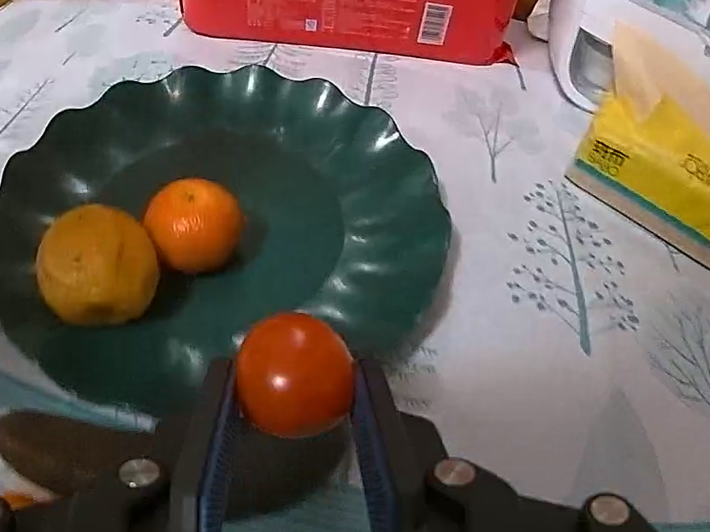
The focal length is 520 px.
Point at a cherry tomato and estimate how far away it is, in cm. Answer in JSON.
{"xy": [293, 371], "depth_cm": 10.8}
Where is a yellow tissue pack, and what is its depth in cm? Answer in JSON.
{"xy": [659, 155], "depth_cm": 26.8}
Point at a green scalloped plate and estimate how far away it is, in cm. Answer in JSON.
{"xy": [346, 221], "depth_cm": 27.7}
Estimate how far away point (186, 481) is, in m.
0.074
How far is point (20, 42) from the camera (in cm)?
42.5
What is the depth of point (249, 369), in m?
0.110
